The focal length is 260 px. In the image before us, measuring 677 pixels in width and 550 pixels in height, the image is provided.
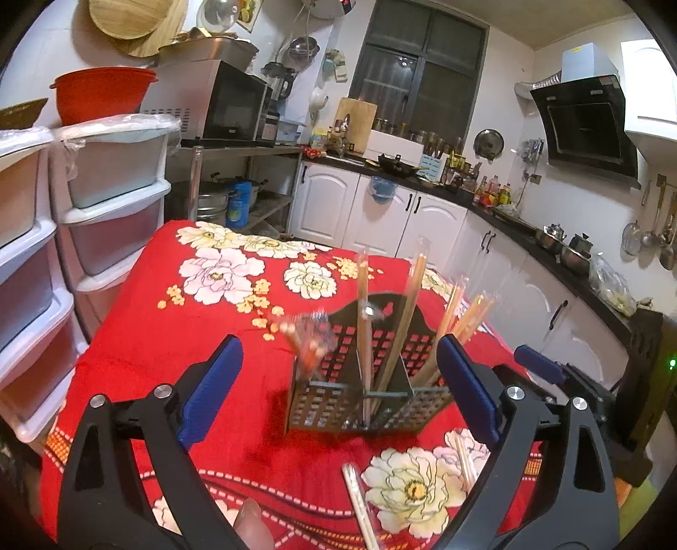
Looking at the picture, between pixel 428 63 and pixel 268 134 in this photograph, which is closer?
pixel 268 134

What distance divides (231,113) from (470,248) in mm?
1548

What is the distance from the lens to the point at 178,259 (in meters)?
0.446

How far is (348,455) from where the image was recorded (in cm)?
23.5

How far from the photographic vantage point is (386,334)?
274 millimetres

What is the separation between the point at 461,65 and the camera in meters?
1.689

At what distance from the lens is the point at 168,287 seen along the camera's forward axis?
0.386m

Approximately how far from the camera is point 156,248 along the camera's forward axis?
456 mm

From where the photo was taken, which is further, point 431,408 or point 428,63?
point 428,63

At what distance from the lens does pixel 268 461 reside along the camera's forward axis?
20.8cm

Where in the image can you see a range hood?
(585,125)

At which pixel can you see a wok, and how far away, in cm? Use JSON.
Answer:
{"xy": [397, 163], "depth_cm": 166.9}

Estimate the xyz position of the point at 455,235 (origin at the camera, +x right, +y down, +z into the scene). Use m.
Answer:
(0.864, -0.259, 1.778)

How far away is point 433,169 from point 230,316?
2175 millimetres

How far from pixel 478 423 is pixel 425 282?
2.030 feet

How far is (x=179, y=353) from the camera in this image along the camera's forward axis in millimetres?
289

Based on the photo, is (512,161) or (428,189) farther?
(512,161)

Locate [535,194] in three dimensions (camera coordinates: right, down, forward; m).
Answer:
(1.562, -0.595, 1.563)

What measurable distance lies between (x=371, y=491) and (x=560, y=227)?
148.5cm

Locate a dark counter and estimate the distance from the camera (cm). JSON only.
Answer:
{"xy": [530, 245], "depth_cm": 93.9}
